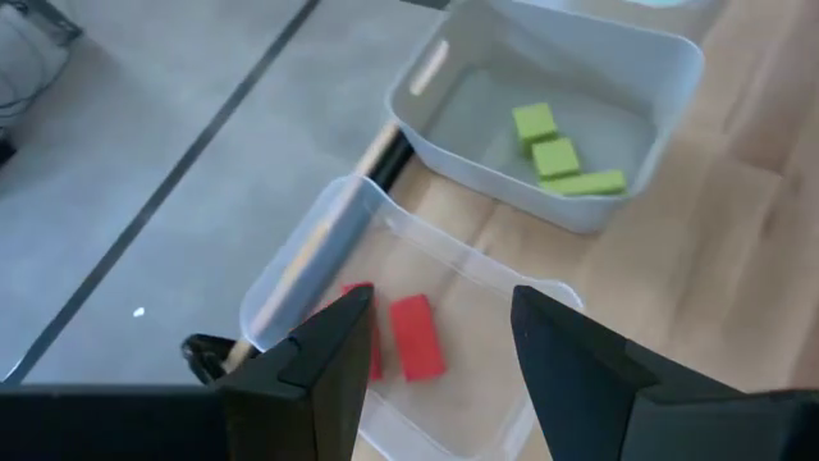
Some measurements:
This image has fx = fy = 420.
In the end effector's frame, where vertically is the red block at 411,313 compared with the gripper's line of pointing?
111 mm down
Work out how far left or right the red block at 411,313 is from the claw.
11 mm left
Tell me whether the jaws would still fall short of the red block at 411,313 once pushed 240 mm along their axis. Reply YES or NO.
NO
